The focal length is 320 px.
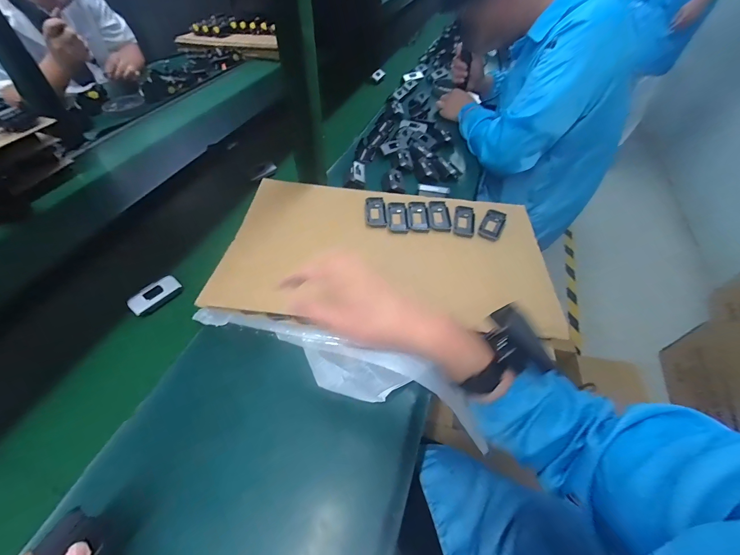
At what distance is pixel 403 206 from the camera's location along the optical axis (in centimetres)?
60.3

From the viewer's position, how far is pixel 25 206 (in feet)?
2.296

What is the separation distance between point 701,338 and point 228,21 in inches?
85.21

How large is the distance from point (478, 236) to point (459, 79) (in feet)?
2.079

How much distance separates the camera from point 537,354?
1.010 ft

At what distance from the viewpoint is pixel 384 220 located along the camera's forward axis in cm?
57.9

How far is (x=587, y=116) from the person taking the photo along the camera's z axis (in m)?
0.685

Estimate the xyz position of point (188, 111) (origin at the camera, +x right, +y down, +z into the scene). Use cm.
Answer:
(-56.9, -52.4, 101.7)

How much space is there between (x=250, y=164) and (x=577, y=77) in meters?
0.710

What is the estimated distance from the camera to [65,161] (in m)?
0.792

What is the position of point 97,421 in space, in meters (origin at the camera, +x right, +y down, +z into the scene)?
(-0.415, 0.218, 0.493)

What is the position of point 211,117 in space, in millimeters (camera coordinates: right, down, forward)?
(-417, -423, 854)

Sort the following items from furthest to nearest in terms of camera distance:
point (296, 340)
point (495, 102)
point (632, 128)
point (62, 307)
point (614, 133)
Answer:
point (632, 128), point (495, 102), point (614, 133), point (62, 307), point (296, 340)

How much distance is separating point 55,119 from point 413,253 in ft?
2.871

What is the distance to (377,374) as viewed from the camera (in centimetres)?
44.8

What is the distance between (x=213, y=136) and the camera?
2.809 feet

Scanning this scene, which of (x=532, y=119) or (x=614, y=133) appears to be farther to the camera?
(x=614, y=133)

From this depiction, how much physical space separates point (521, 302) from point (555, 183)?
52.1 centimetres

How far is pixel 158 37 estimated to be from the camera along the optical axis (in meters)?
1.694

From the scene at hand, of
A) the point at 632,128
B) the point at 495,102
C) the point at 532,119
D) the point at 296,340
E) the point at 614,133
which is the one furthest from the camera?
the point at 632,128

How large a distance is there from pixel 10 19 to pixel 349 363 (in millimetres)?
1408

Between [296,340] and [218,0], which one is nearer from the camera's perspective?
[296,340]

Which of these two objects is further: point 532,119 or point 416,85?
point 416,85
